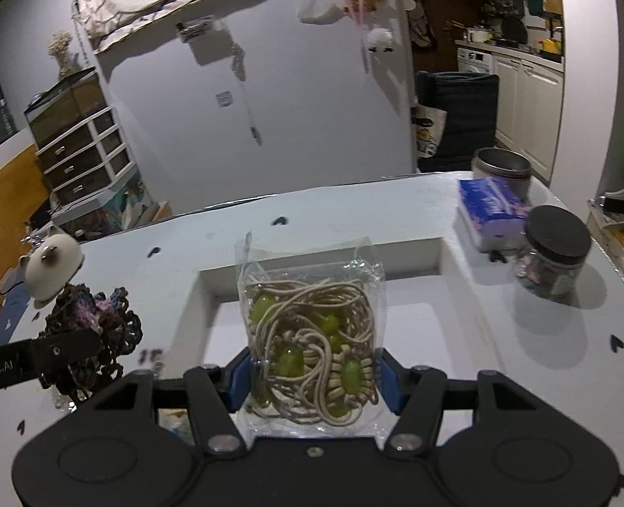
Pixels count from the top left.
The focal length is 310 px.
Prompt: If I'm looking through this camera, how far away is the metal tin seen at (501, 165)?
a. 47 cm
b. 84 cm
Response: a

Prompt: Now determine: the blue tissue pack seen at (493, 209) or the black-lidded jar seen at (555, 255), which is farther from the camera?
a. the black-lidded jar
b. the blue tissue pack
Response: b

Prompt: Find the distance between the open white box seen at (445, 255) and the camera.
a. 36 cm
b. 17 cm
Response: a

